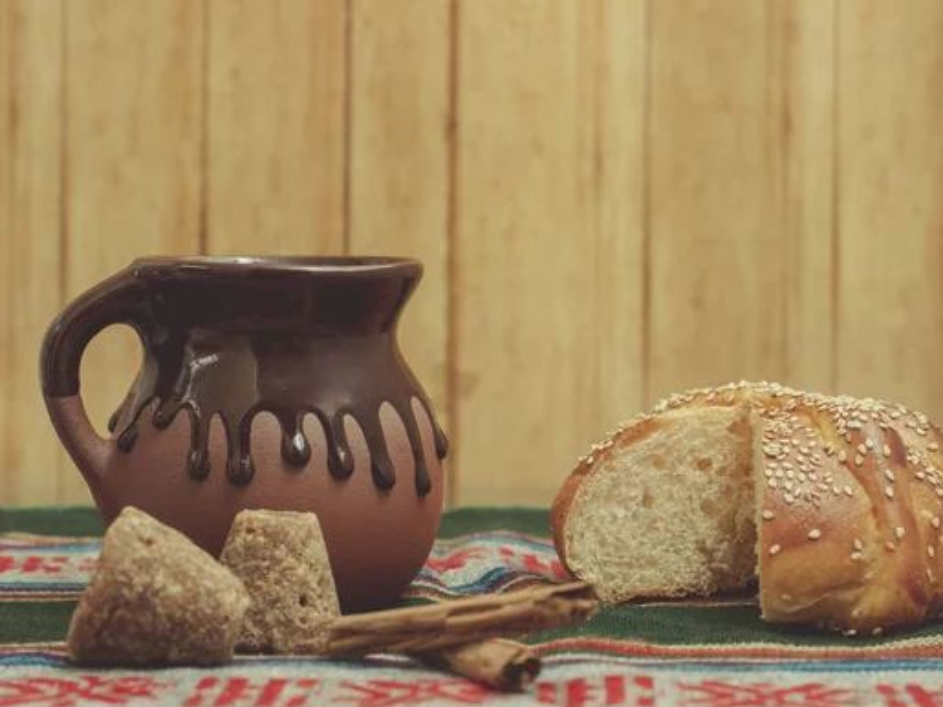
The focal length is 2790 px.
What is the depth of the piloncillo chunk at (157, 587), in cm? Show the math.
Edge pixels: (80, 599), (249, 599)
Physical size ≈ 4.3 cm
Size in pixels = 249 − 80 = 169 px
Depth = focal length × physical size / size in pixels = 2790 × 4.3 / 169 = 71.0 cm
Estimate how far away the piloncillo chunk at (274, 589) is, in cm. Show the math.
Edge pixels: (279, 510), (279, 653)
Physical size ≈ 3.8 cm
Size in pixels = 653 − 510 = 143 px
Depth = focal length × physical size / size in pixels = 2790 × 3.8 / 143 = 74.1 cm
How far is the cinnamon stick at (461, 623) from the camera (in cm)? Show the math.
Edge pixels: (325, 644), (598, 599)
Physical size ≈ 7.0 cm
Size in pixels = √((598 − 325)² + (644 − 599)²) = 277 px
Depth = focal length × physical size / size in pixels = 2790 × 7.0 / 277 = 70.5 cm
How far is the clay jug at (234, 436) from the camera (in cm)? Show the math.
Edge pixels: (55, 434), (444, 434)
Physical size ≈ 10.7 cm
Size in pixels = 444 − 55 = 389 px
Depth = focal length × physical size / size in pixels = 2790 × 10.7 / 389 = 76.7 cm
